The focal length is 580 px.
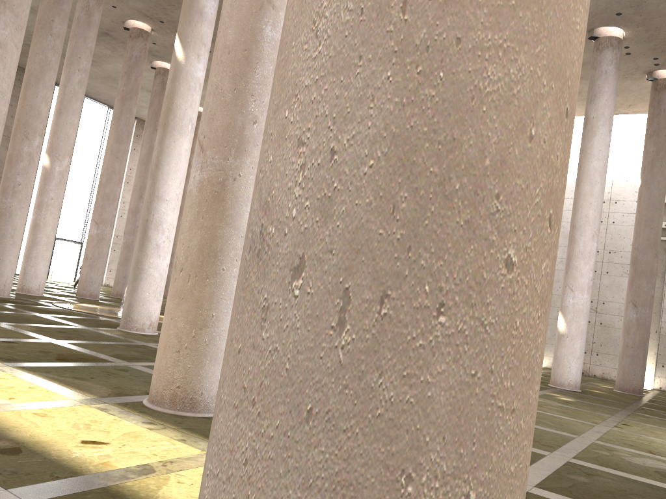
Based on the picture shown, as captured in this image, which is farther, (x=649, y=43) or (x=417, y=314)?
(x=649, y=43)

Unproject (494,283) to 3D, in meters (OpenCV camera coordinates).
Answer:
(0.33, 0.07, 1.18)

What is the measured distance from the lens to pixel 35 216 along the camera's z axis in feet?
60.6

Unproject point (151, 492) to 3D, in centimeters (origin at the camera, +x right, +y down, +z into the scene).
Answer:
(-115, 154, 365)

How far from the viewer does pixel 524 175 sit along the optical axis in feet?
3.98

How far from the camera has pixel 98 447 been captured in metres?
4.36

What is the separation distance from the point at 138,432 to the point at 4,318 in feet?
25.7

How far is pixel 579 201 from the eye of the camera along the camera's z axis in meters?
16.6

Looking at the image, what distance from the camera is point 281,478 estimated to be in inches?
45.2

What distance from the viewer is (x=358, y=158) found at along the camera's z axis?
1.18 meters

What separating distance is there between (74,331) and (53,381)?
16.5ft

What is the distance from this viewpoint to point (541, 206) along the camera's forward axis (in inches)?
49.3

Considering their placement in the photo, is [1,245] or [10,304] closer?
[10,304]

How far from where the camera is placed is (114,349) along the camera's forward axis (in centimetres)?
956

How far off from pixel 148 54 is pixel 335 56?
2607 cm

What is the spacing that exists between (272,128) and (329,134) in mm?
215

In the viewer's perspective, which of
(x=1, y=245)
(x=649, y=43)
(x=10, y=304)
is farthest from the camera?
(x=649, y=43)

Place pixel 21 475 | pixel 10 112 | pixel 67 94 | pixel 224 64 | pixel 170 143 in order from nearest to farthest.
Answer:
pixel 21 475 → pixel 224 64 → pixel 170 143 → pixel 67 94 → pixel 10 112

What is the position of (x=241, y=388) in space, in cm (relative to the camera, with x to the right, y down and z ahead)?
(-20, 30, 127)

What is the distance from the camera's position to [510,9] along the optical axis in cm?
121

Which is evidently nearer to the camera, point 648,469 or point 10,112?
point 648,469

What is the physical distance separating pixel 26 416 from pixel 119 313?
1253 centimetres

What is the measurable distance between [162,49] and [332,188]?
82.9 feet
